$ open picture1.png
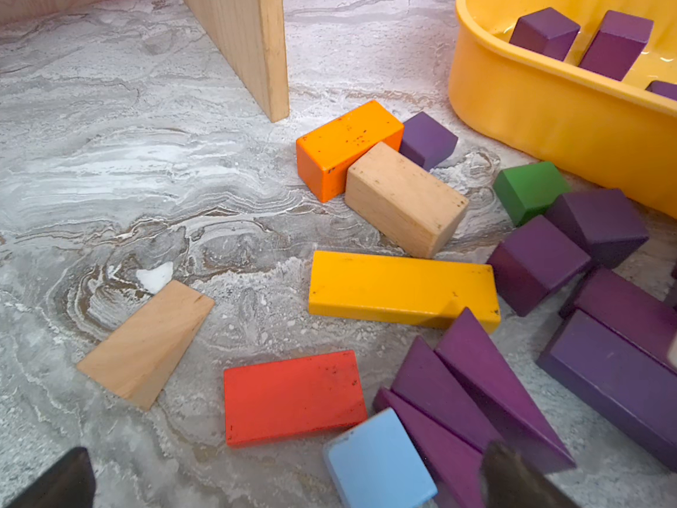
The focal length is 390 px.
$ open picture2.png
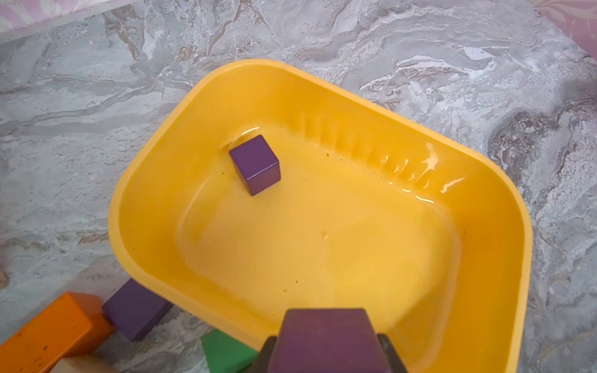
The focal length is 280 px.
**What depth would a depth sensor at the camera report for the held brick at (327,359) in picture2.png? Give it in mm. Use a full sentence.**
The held brick at (327,359) in picture2.png has a depth from the camera of 72mm.

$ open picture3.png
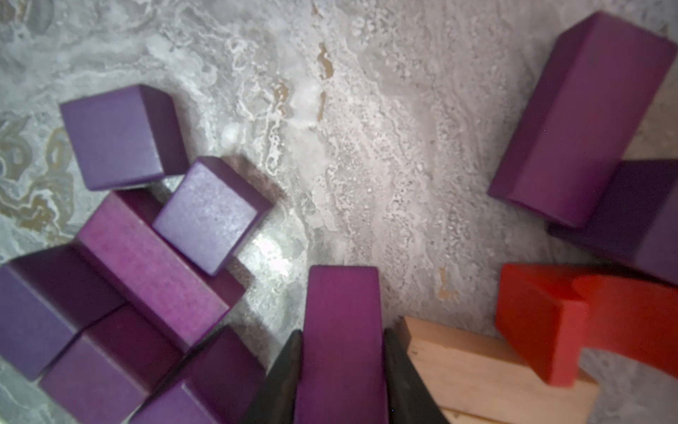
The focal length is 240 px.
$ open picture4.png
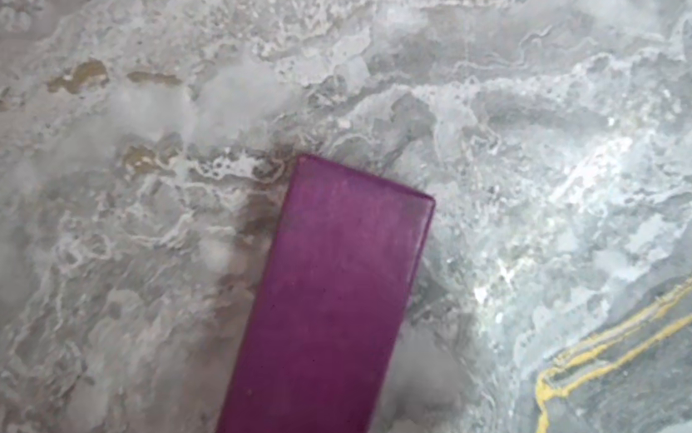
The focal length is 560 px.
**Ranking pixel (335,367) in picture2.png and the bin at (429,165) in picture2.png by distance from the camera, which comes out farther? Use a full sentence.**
When pixel (335,367) in picture2.png and the bin at (429,165) in picture2.png are compared by camera distance, the farther is the bin at (429,165) in picture2.png.

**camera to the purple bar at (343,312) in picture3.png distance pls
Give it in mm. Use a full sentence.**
The distance from the camera to the purple bar at (343,312) in picture3.png is 91mm.

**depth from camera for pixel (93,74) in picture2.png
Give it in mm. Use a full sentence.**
The camera depth at pixel (93,74) in picture2.png is 291mm.

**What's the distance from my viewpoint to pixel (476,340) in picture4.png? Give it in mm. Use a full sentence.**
The z-distance from the camera to pixel (476,340) in picture4.png is 130mm.

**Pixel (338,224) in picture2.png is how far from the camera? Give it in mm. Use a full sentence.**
The camera depth at pixel (338,224) in picture2.png is 232mm.

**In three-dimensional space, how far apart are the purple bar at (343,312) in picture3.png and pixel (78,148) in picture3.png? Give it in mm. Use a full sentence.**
Measured point to point, the purple bar at (343,312) in picture3.png and pixel (78,148) in picture3.png are 109mm apart.

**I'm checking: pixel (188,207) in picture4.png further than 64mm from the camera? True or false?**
true

